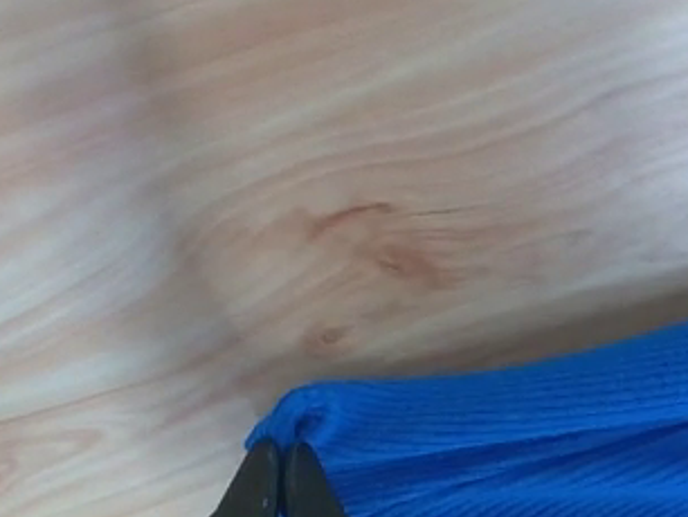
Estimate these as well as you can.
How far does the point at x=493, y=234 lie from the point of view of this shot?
Around 148 millimeters
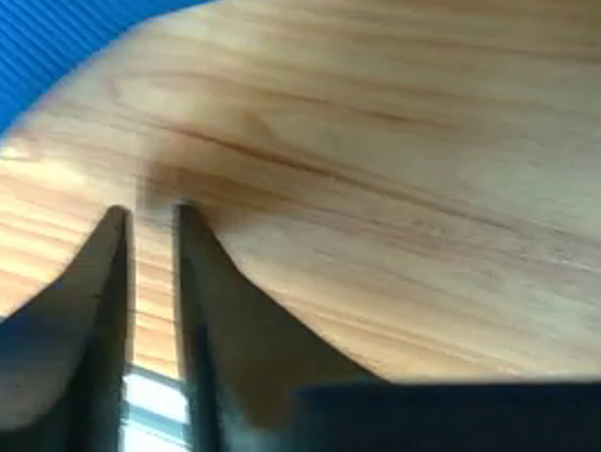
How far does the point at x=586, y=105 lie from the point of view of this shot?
Around 111 millimeters
